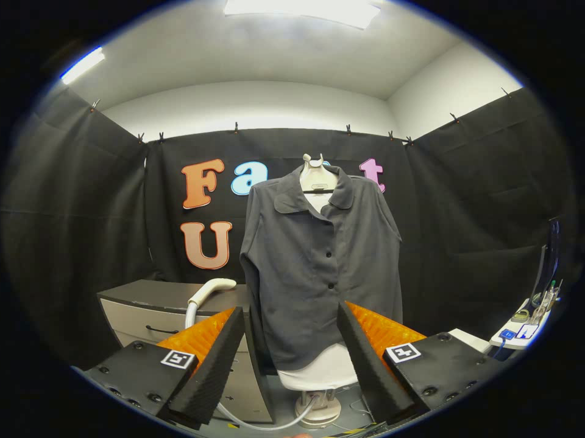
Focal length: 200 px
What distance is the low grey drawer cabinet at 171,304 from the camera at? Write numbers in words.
forty-six centimetres
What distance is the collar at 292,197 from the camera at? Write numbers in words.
fifty-seven centimetres
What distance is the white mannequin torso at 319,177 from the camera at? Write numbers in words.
sixty-two centimetres
